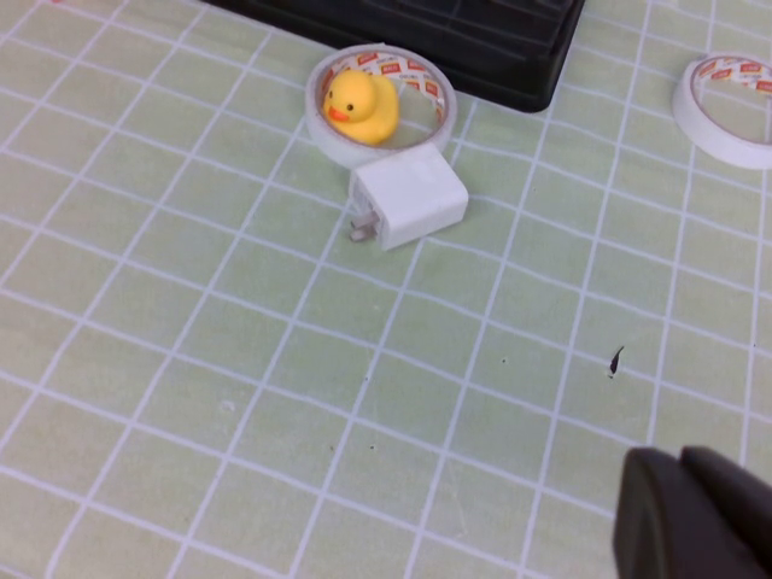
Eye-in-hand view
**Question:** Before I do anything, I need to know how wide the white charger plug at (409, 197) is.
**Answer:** Approximately 63 mm.

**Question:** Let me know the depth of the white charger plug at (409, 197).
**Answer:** Approximately 399 mm.

